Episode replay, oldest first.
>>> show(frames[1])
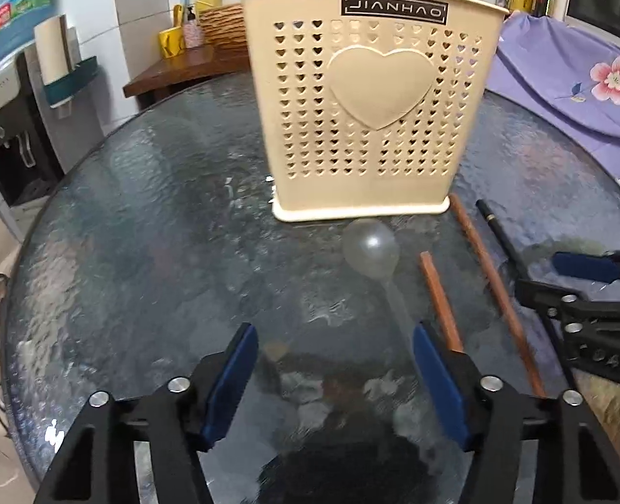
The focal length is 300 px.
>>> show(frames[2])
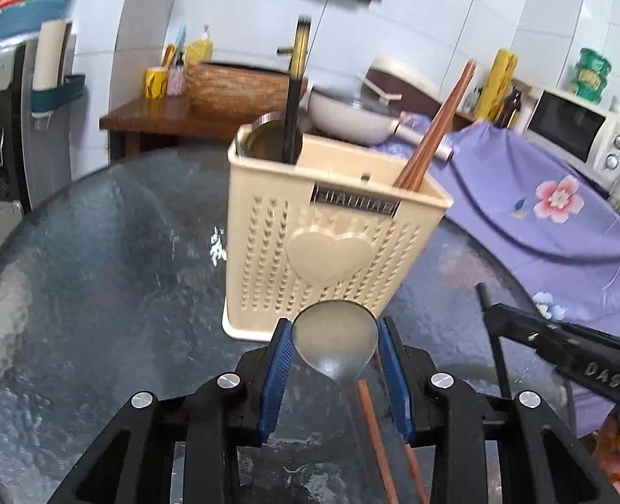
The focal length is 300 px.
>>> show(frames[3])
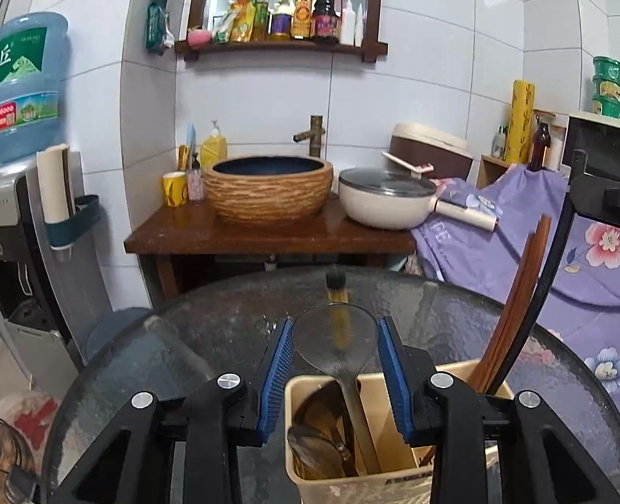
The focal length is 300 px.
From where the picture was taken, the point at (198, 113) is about 98.4 centimeters away.
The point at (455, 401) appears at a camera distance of 6.6 centimeters.
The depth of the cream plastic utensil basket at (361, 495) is 12.5 centimeters.
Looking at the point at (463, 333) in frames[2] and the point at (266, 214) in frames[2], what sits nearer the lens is the point at (266, 214) in frames[2].
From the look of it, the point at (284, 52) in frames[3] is 90.7 centimeters from the camera.
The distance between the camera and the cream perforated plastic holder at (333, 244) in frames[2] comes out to 18.5 centimeters.
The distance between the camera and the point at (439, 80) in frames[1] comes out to 13.1 centimeters.
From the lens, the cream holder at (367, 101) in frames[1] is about 14.1 centimeters away.
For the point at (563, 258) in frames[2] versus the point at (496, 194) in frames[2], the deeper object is the point at (496, 194) in frames[2].
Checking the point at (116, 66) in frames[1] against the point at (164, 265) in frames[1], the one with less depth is the point at (164, 265) in frames[1].
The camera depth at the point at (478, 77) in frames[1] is 12.5 centimeters.
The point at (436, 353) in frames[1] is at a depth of 9.0 centimeters.
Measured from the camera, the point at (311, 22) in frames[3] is 78.6 centimeters away.
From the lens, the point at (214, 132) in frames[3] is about 98.0 centimeters away.
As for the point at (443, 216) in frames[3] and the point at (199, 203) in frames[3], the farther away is the point at (199, 203) in frames[3].
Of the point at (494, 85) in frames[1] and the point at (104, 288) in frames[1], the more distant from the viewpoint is the point at (494, 85) in frames[1].
